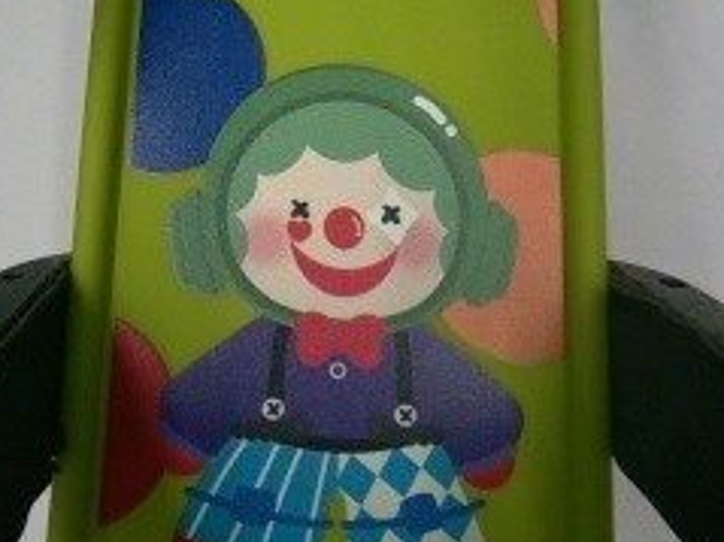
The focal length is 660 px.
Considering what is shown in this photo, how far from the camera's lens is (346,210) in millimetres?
85

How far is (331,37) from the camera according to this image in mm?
87

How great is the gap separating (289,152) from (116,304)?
3.0cm

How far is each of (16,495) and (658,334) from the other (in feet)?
0.24

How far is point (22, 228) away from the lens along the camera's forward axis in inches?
6.21

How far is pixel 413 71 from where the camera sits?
0.288 ft

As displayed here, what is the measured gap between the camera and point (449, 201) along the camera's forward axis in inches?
3.41

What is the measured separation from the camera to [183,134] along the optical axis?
8.3 centimetres

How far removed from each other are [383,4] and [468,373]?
0.163ft

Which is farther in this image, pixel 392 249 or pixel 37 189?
pixel 37 189

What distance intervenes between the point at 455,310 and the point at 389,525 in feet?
0.09

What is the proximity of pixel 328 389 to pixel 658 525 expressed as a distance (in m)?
0.11

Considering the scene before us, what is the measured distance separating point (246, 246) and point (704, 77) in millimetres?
155

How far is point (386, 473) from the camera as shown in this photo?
83mm

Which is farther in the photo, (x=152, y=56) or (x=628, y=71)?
(x=628, y=71)

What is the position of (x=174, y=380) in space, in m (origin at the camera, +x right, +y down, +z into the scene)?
(-0.024, 0.014, 0.081)

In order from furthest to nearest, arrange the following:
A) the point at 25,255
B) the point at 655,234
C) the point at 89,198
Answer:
1. the point at 655,234
2. the point at 25,255
3. the point at 89,198

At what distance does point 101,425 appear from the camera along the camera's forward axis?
8.0 cm

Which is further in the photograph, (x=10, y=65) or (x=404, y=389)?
(x=10, y=65)

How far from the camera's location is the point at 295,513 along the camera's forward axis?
0.266 feet

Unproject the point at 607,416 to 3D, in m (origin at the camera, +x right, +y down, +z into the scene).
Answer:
(0.029, 0.018, 0.086)

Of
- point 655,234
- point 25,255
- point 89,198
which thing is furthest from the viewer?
point 655,234

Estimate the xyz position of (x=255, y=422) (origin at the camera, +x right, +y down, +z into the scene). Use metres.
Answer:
(-0.013, 0.019, 0.082)
